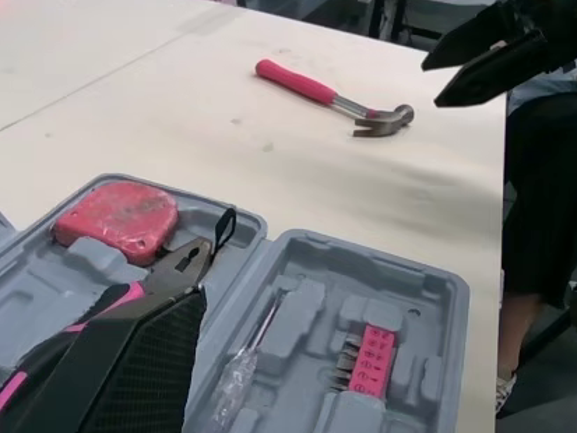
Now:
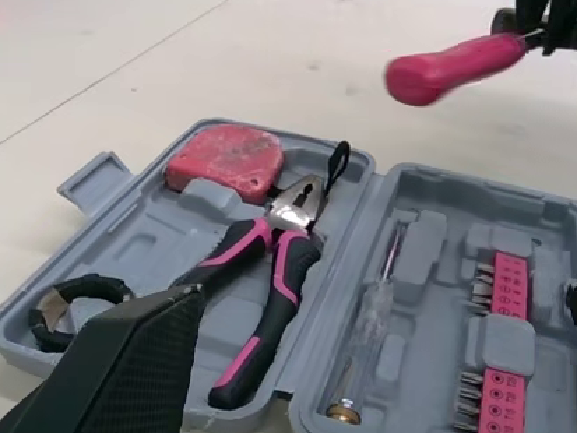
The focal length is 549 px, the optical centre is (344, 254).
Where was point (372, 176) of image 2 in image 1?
[261, 242]
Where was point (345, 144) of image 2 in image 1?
[232, 210]
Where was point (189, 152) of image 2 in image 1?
[80, 210]
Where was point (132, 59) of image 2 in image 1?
[53, 102]
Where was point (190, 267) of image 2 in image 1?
[56, 332]
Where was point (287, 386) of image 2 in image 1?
out of view
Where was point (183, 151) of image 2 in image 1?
[75, 208]
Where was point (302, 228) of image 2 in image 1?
hidden
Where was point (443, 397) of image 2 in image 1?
out of view
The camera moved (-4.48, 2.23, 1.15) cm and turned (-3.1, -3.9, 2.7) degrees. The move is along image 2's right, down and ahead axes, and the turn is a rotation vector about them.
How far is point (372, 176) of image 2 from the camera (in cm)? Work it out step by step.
Same point in image 1: (261, 242)
Lens distortion: small
Corrected for the turn = (261, 242) rotated by (3.1, 3.9, -2.7) degrees = (298, 215)
Shift in x = 298 − 372 = -74 px
Pixels from centre = 298 − 344 = -46 px
Depth = (focal length × move right − pixels from centre × move ahead) ÷ shift = (549 × (-4.48) − (-46) × 1.15) ÷ (-74) = (-2459.52 − (-52.9)) ÷ (-74) = -2406.62 ÷ (-74) = 32.5 cm
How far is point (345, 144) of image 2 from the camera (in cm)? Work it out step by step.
Same point in image 1: (232, 210)
Lens distortion: small
Corrected for the turn = (232, 210) rotated by (3.1, 3.9, -2.7) degrees = (267, 185)
Shift in x = 267 − 345 = -78 px
Pixels from centre = 267 − 344 = -77 px
Depth = (focal length × move right − pixels from centre × move ahead) ÷ shift = (549 × (-4.48) − (-77) × 1.15) ÷ (-78) = (-2459.52 − (-88.55)) ÷ (-78) = -2370.97 ÷ (-78) = 30.4 cm
